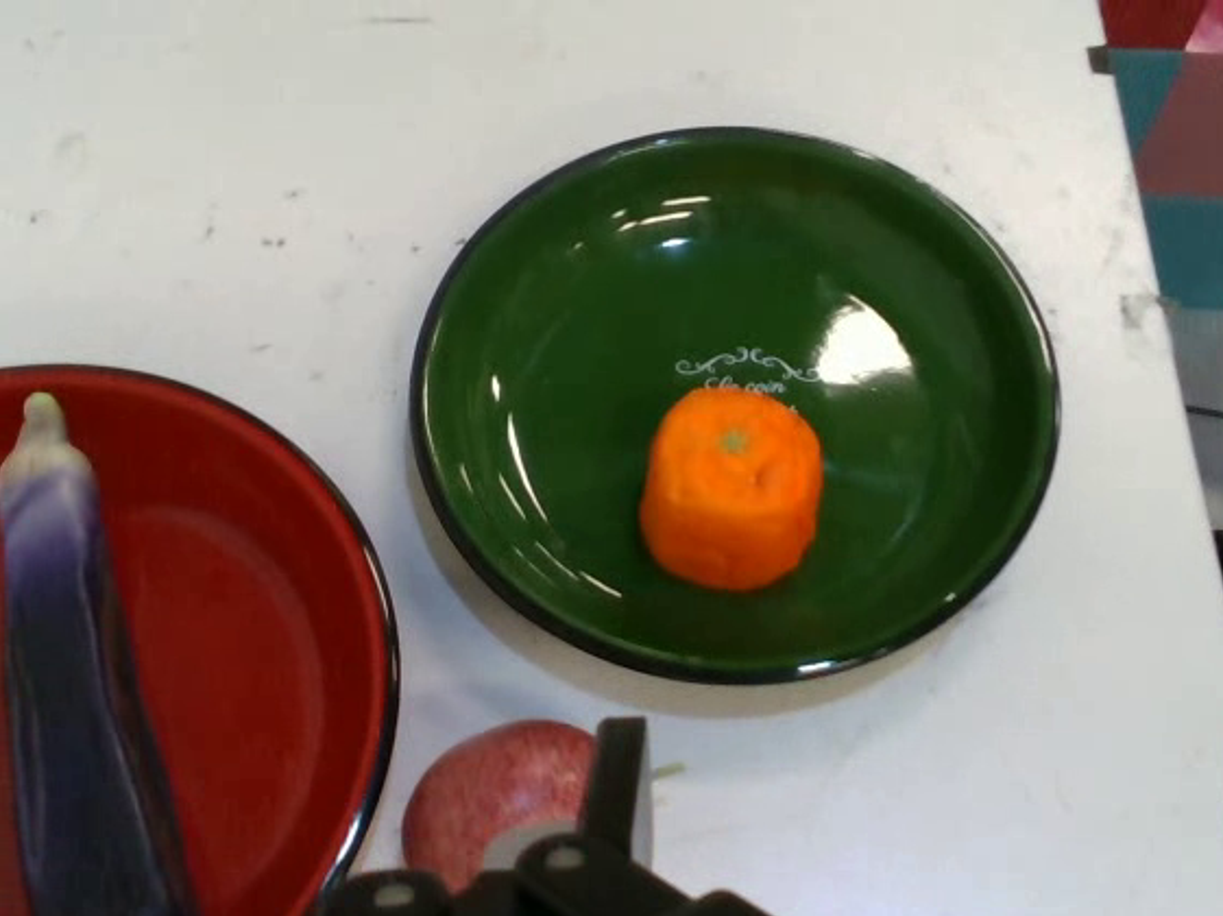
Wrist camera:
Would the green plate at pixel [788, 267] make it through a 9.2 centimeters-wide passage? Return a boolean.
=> False
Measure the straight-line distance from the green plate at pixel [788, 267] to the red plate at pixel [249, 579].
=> 23.1 centimeters.
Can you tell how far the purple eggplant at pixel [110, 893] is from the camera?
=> 37.6 centimeters.
